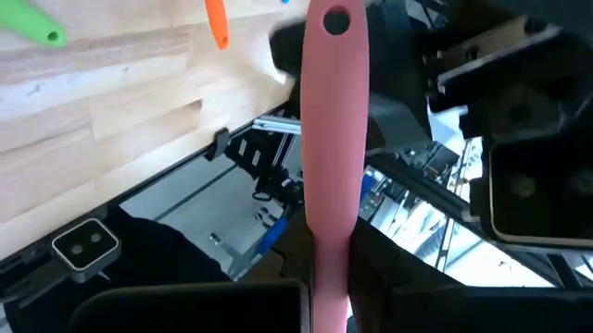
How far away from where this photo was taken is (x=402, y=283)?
0.192ft

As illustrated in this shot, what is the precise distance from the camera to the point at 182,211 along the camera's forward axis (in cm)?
253.1

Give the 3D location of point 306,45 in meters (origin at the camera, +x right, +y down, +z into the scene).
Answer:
(0.002, -0.032, 0.077)

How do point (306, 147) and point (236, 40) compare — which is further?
point (236, 40)

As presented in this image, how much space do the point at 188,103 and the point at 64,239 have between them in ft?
0.606

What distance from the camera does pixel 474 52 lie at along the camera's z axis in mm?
115

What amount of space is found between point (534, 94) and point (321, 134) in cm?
8.5

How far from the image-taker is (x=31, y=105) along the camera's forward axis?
205mm

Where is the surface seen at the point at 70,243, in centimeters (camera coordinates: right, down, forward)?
(-22.1, 7.2, 28.7)

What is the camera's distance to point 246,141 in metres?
0.707

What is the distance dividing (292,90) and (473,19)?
48.5cm

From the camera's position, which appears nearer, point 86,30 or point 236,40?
point 86,30

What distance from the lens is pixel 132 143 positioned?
0.311 m

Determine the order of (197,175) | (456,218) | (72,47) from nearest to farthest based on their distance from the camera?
1. (72,47)
2. (456,218)
3. (197,175)

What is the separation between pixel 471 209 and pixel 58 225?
35.3 centimetres

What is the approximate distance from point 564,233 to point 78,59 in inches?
11.64

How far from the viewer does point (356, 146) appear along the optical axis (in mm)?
84

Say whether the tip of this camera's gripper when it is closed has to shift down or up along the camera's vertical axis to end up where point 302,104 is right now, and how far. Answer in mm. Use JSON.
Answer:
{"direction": "up", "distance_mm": 37}

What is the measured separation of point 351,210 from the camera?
0.089 meters

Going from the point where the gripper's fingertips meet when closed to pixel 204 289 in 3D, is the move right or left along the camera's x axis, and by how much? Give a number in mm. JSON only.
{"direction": "left", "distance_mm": 21}

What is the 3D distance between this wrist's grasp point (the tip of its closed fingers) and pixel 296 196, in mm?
632

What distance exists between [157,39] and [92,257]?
8.52 inches

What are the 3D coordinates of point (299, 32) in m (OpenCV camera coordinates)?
(0.000, -0.040, 0.088)

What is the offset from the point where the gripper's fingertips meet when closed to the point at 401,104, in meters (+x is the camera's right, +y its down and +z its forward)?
(0.030, -0.044, 0.007)

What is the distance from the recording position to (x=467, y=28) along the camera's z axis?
11.9 centimetres

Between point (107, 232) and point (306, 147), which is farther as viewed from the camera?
point (107, 232)

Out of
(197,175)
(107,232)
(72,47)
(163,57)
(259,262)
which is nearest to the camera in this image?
(259,262)
